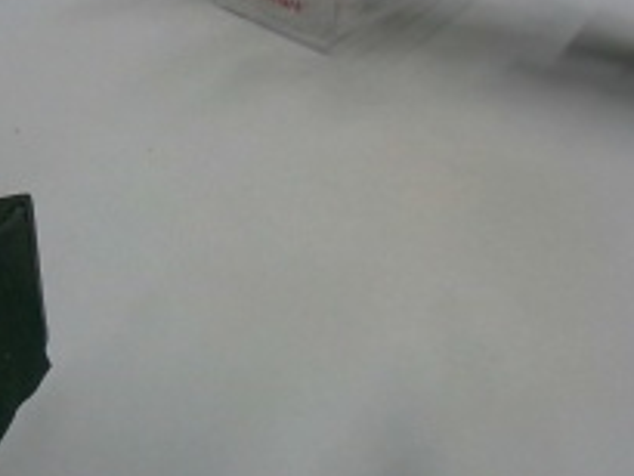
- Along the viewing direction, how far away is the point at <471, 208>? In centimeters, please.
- Roughly 27.8 centimeters
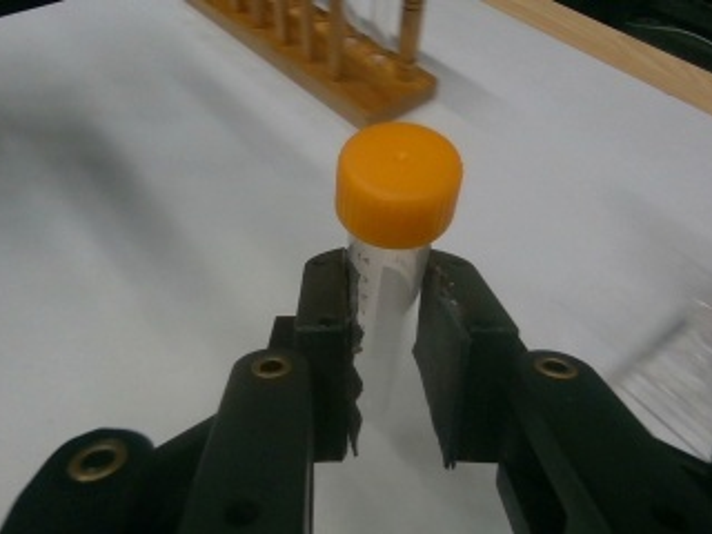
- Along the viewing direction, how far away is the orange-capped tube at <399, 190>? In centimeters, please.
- Roughly 6.3 centimeters
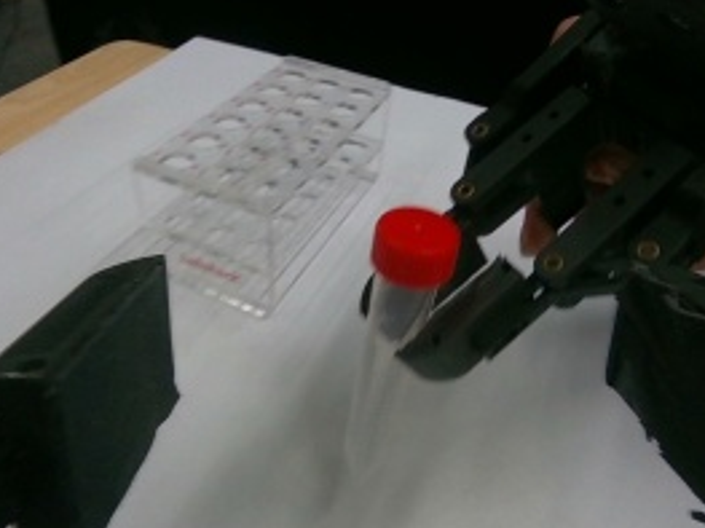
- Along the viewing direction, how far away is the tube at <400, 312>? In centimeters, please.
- Roughly 15.0 centimeters
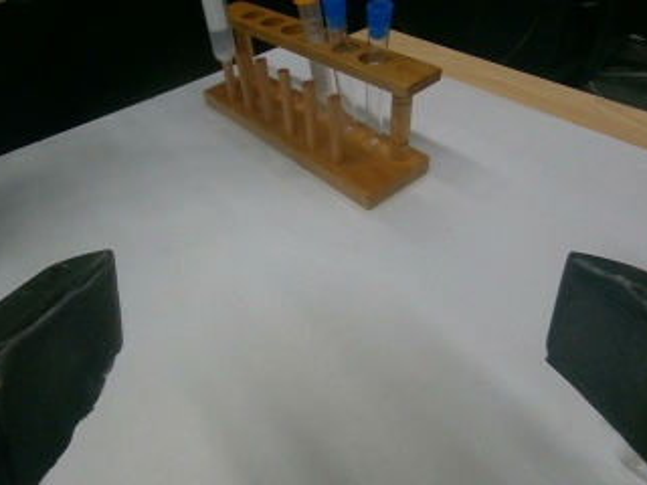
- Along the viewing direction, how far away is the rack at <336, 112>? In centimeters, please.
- Roughly 31.3 centimeters
